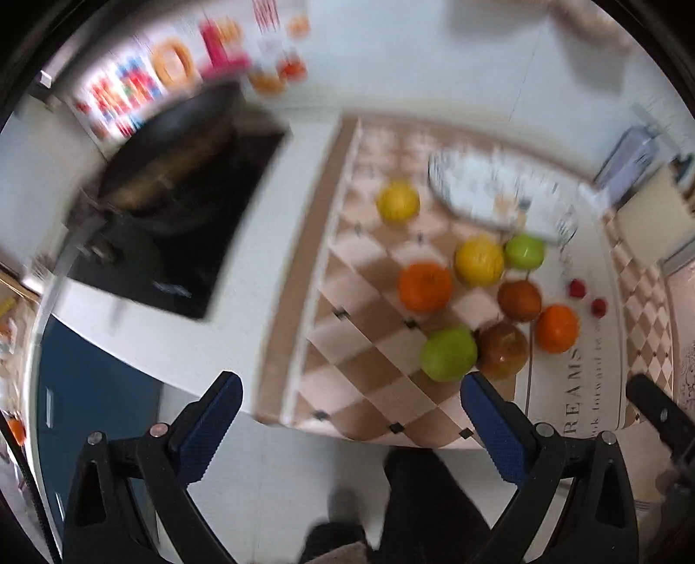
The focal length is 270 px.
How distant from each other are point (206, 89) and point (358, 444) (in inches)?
44.71

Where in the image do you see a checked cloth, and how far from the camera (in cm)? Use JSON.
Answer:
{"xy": [348, 365], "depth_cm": 27.1}

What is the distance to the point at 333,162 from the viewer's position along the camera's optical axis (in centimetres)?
38.3

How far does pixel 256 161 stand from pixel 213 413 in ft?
1.422

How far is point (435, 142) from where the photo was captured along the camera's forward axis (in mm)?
397

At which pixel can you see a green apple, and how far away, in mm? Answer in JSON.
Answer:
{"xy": [448, 354], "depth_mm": 224}

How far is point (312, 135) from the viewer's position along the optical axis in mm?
417

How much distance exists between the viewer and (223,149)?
34.3 centimetres

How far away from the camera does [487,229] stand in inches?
12.78

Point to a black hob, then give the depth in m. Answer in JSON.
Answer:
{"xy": [174, 240], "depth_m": 0.343}

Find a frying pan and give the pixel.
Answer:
(174,143)

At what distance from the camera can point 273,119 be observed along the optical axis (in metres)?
0.451

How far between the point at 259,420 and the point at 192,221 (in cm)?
30.9

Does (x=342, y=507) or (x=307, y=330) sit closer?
(x=307, y=330)

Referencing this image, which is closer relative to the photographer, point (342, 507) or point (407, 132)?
point (407, 132)

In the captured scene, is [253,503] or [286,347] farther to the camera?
[253,503]

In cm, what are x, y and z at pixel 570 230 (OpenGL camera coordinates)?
(34.0, 10.1, -29.5)

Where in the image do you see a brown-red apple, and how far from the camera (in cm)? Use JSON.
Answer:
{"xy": [502, 349], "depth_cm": 22.0}

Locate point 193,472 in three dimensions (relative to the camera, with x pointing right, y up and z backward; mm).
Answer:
(-51, -58, -61)

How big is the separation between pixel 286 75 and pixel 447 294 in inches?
19.86

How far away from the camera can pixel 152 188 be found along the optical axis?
255 mm

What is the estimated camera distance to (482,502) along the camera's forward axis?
30.11 inches
